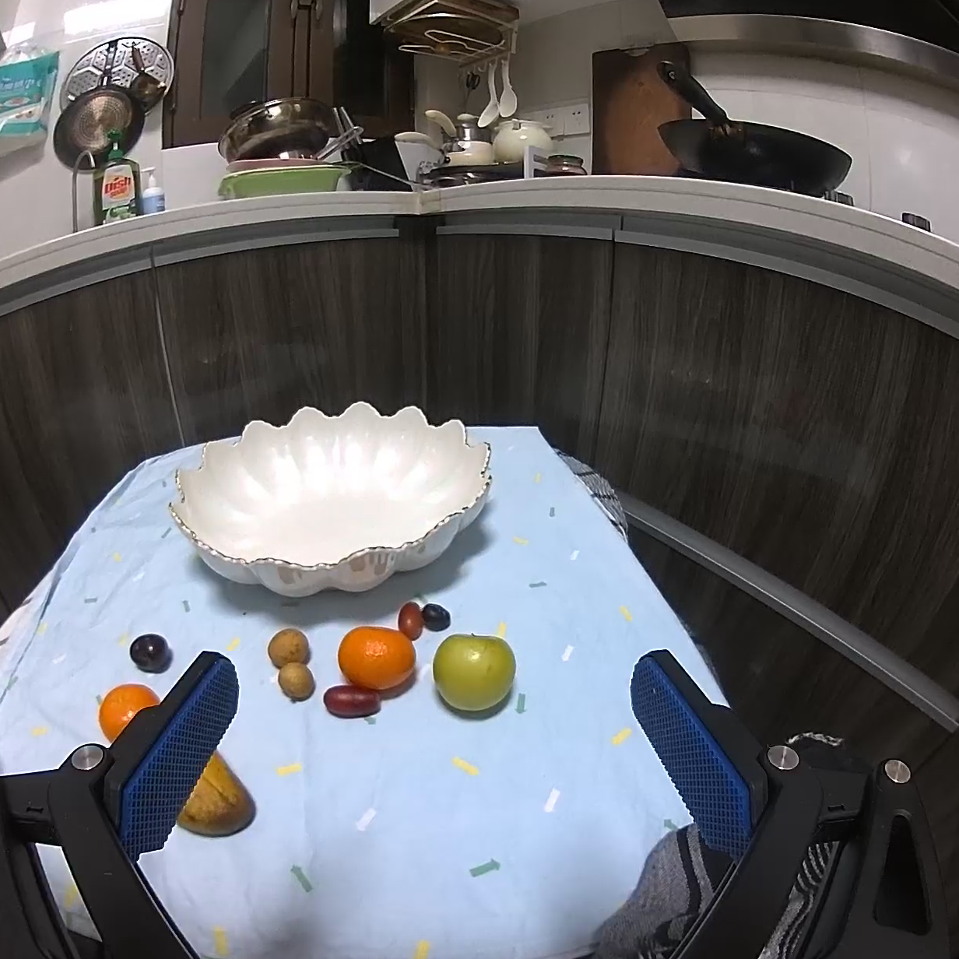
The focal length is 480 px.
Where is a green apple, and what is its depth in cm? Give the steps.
Location: (474, 669)
Edges: (433, 675), (514, 675)
Size in pixels = 514 - 433 = 81 px
Actual size ≈ 4.6 cm
Distance from the camera = focal length × actual size / size in pixels = 480 × 4.6 / 81 = 27.3 cm
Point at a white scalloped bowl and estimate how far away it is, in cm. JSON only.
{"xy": [332, 501], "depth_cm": 47.6}
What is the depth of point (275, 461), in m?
0.498
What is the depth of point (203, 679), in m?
0.091
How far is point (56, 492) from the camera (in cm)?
54.8
